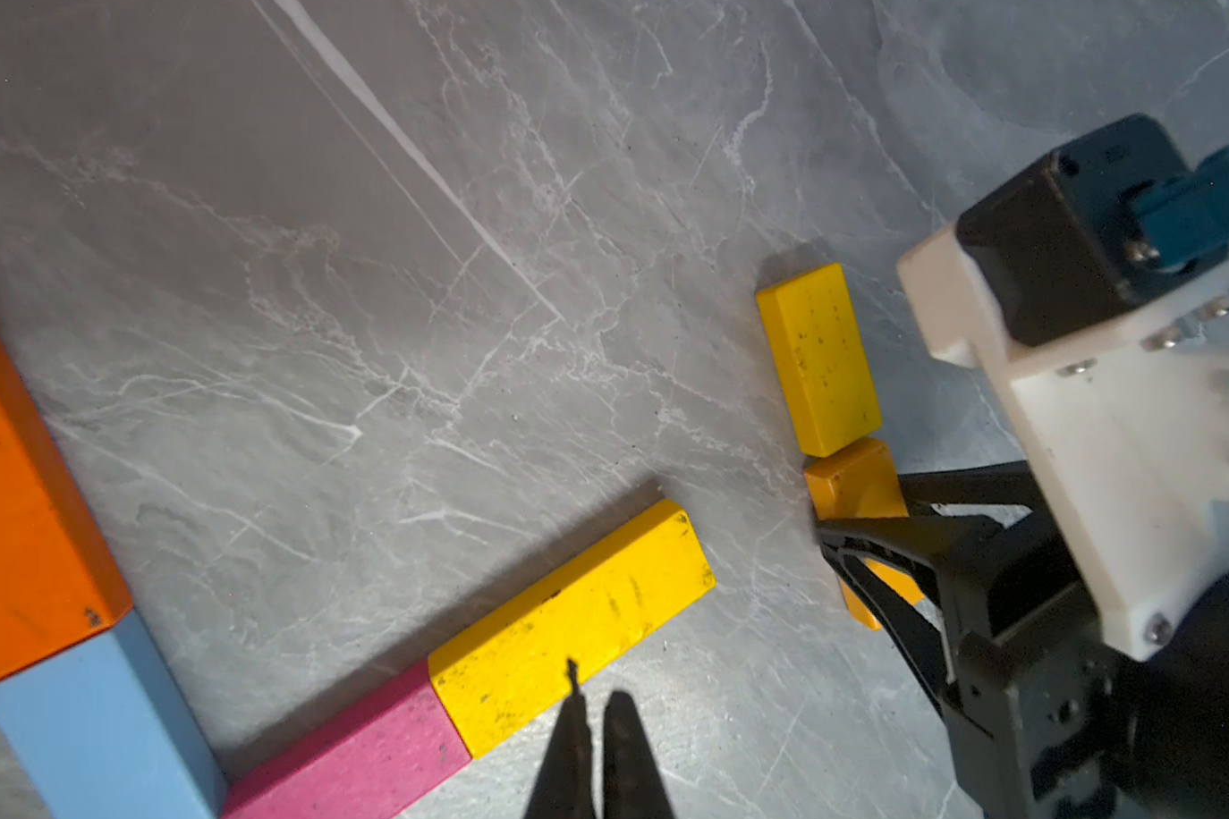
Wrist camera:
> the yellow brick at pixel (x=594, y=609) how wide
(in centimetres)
3.2 centimetres
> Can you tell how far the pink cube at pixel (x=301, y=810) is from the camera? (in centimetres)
16.7 centimetres
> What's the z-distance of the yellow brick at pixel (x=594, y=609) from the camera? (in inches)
7.5 inches
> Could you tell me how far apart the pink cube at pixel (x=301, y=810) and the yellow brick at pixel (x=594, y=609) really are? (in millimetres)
95 millimetres
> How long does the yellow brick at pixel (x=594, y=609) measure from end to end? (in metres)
0.090 metres
